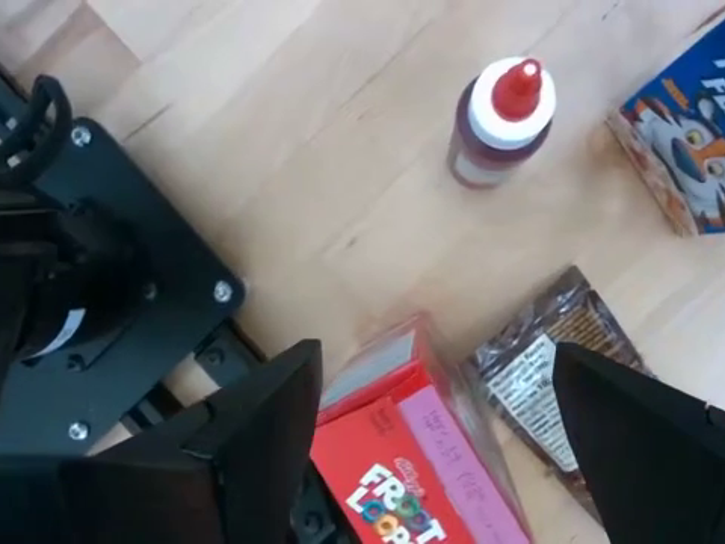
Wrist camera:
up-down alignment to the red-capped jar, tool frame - 5 cm up.
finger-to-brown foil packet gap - 16 cm.
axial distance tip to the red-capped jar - 7 cm.
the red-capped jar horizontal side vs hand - Right.
